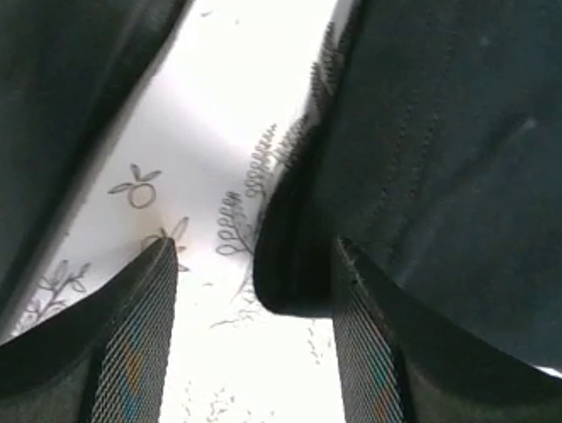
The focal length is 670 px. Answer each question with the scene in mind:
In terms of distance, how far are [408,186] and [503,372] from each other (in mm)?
96

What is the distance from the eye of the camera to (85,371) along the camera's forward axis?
0.08 metres

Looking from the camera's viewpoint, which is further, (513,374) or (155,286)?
(155,286)

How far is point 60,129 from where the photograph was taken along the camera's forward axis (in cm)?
13.2

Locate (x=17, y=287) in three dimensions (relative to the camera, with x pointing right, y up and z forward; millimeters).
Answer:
(-57, -16, 143)

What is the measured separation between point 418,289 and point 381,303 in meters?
0.08

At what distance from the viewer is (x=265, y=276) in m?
0.16

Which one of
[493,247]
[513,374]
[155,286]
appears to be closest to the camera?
[513,374]

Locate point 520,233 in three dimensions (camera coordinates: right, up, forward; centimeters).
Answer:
(6.8, -0.6, 19.2)

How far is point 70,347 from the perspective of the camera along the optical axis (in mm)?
87

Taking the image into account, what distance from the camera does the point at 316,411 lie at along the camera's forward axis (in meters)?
0.19

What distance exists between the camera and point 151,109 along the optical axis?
0.14 m

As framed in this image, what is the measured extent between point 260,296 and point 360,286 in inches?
2.22

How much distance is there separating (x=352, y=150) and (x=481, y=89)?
1.48 inches

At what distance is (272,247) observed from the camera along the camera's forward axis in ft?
0.53

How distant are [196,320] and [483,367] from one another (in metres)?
0.10

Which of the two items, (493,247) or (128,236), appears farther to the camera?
(493,247)

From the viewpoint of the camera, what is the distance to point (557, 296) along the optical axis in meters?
0.21

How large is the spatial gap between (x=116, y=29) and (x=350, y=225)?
2.90 inches

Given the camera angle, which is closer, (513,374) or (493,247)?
(513,374)

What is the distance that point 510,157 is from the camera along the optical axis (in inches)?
7.04

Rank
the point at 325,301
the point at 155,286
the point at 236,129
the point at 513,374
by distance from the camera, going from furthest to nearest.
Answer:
the point at 325,301 → the point at 236,129 → the point at 155,286 → the point at 513,374

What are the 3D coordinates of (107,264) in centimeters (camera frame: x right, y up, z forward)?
(-3.9, -1.2, 14.9)
